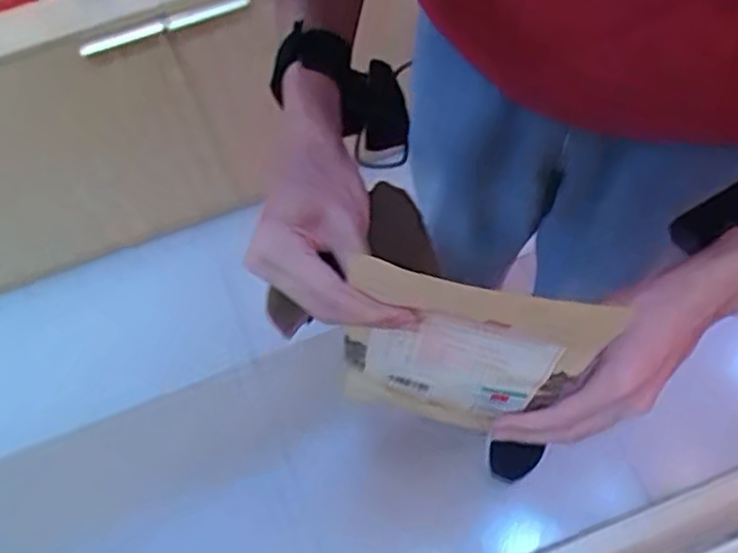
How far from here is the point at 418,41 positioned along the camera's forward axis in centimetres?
65.7

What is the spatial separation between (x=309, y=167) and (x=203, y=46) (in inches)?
28.97

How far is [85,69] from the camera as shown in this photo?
1036 millimetres

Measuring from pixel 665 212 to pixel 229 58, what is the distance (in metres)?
0.690

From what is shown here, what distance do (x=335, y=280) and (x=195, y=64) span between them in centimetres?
79.8

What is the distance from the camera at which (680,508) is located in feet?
4.000

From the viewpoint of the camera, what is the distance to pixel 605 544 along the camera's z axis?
1197 mm

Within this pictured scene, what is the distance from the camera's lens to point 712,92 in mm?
486

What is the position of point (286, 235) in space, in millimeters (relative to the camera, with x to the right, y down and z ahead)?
(-45, -22, 373)

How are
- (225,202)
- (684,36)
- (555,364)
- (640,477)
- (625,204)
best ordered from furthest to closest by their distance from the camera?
(640,477) → (225,202) → (625,204) → (684,36) → (555,364)

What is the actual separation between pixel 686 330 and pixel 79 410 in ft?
6.092

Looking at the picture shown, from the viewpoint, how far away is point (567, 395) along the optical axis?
43.3 cm

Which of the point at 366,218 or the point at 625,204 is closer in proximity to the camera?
the point at 366,218

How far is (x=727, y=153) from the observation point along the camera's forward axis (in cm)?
60.7

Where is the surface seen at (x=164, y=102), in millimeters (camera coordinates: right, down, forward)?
(-330, -281, 1116)

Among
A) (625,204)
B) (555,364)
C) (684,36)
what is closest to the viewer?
(555,364)

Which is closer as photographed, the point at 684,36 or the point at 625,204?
the point at 684,36

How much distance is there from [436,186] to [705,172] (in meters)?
0.260

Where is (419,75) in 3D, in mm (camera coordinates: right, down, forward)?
(49, -194, 666)

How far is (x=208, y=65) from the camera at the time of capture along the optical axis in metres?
1.049

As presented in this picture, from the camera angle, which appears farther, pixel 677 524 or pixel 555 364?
pixel 677 524

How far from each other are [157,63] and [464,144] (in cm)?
63.3

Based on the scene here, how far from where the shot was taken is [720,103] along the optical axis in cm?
48.5
